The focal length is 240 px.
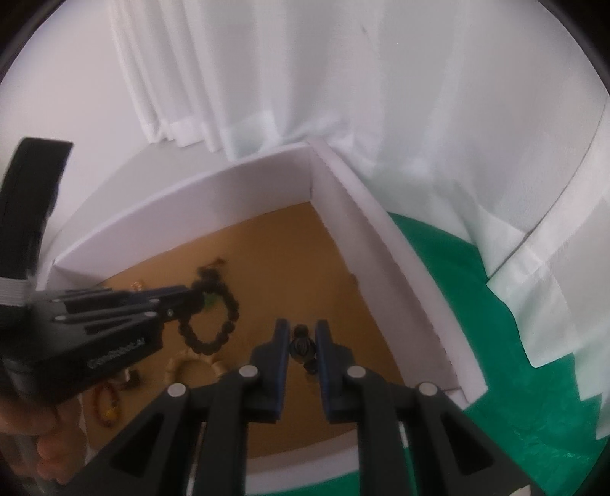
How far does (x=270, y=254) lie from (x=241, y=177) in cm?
10.2

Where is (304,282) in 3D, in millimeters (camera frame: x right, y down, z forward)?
(5, 22, 262)

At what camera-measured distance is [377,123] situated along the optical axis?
0.215 metres

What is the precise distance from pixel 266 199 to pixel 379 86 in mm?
205

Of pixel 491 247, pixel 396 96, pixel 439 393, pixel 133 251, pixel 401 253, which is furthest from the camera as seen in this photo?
pixel 133 251

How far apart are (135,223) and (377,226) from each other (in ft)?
0.962

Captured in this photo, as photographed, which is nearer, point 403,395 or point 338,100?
point 403,395

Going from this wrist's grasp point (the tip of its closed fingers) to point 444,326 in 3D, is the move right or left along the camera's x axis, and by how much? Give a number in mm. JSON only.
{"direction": "right", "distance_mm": 90}

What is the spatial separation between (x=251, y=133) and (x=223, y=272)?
0.982 ft

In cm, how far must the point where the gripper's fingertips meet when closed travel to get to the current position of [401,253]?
8.8

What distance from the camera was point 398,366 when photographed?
0.648 feet

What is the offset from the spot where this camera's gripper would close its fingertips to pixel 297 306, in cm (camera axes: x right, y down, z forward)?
(-0.4, 1.0, 11.7)

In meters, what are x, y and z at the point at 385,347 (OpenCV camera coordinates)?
(0.085, 0.084, 0.213)

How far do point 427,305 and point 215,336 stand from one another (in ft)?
0.673

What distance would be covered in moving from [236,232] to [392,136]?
0.768ft

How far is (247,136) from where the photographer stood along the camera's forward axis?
1.355 feet

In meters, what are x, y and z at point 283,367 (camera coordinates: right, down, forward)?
(-0.006, 0.039, 0.081)

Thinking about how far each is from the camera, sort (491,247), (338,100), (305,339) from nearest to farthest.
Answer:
(305,339) < (491,247) < (338,100)

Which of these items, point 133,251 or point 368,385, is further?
point 133,251

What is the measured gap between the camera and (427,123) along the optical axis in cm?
19.6

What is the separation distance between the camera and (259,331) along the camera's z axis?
23.4 centimetres

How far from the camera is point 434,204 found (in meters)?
0.265

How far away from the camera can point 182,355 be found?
21.2 cm

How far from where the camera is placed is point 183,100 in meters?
0.445

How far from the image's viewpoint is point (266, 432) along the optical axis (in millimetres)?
175

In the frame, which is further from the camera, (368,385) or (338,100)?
(338,100)

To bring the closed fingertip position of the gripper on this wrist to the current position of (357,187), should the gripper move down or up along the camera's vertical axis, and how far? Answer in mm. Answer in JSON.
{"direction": "up", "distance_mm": 103}
